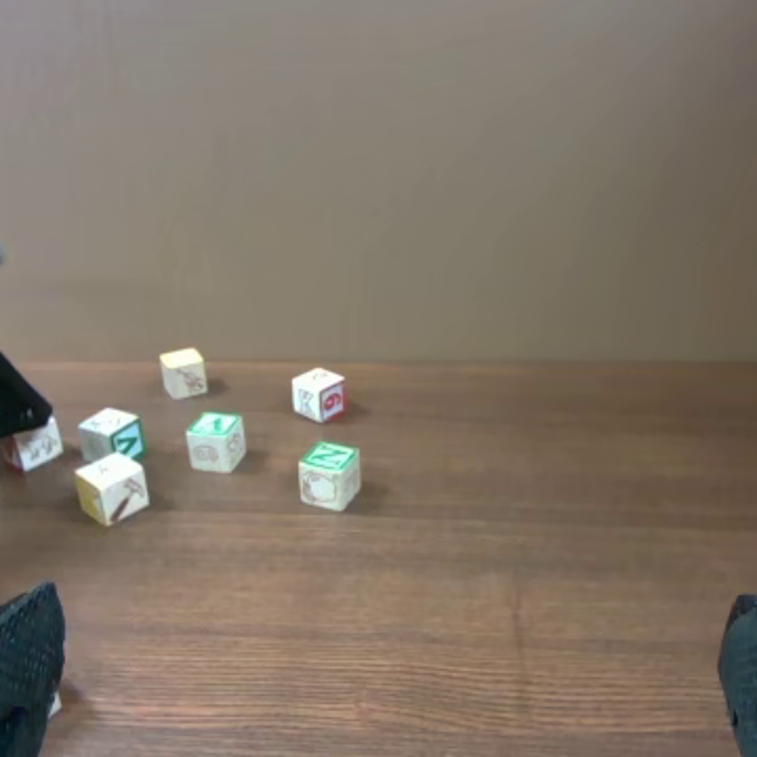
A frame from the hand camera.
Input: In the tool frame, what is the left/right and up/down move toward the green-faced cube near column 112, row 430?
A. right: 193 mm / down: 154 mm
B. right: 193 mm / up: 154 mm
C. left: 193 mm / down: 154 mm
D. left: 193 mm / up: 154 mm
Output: C. left: 193 mm / down: 154 mm
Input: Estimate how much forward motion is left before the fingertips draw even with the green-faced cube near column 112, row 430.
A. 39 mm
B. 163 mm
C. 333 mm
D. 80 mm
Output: C. 333 mm
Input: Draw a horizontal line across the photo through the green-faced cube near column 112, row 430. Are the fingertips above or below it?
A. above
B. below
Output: B. below
